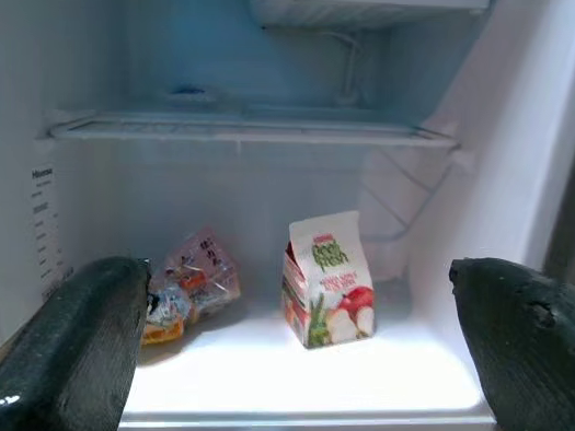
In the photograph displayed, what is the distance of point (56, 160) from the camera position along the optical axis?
1.184ft

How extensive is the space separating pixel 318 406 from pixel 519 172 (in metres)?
0.220

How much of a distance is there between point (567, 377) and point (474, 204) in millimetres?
309

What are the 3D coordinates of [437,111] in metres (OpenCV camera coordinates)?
(0.138, -0.097, 0.417)

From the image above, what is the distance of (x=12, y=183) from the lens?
1.001 ft

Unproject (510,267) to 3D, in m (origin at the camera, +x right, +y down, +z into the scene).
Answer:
(0.043, 0.010, 0.086)

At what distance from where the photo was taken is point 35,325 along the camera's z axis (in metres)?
0.065

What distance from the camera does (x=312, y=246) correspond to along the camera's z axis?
389 mm

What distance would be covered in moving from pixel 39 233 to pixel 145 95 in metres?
0.261

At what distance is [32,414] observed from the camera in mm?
54

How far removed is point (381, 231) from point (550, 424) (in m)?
0.421

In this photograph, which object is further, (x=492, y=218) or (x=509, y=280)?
(x=492, y=218)

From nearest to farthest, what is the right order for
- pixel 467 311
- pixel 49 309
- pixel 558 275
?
pixel 49 309 → pixel 467 311 → pixel 558 275

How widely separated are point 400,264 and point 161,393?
28.0cm

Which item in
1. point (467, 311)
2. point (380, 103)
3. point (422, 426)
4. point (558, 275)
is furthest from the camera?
point (380, 103)

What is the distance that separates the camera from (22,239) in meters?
0.316

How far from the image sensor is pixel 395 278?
487 millimetres

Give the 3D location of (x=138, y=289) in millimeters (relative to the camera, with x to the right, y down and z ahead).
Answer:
(-31, 15, 90)

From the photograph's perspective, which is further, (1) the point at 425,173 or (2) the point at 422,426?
(1) the point at 425,173

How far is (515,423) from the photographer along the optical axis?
79 mm

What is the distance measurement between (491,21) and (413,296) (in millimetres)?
260

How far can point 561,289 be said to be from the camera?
0.075 metres
